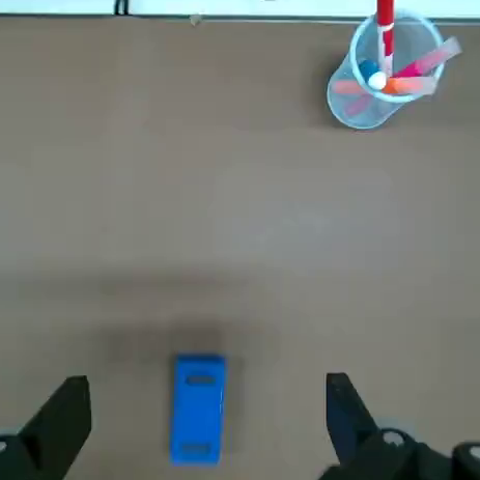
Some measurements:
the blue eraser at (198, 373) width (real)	5.2 cm.
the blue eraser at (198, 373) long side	11.4 cm.
